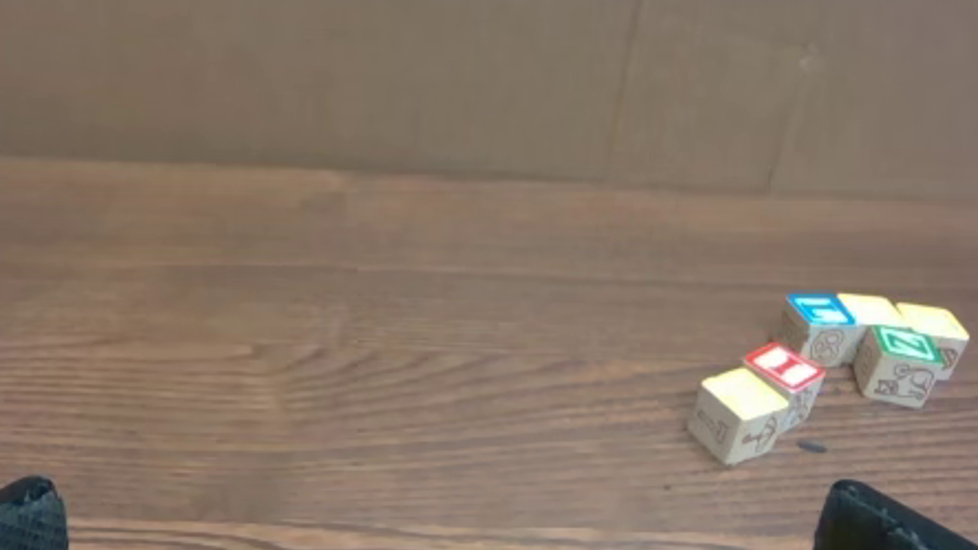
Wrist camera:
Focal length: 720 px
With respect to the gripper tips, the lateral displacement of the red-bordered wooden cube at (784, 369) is 17.5 centimeters right.
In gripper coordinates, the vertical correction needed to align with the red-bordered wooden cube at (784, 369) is 13.0 centimeters down.
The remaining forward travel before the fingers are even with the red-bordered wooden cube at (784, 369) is 22.4 centimeters.
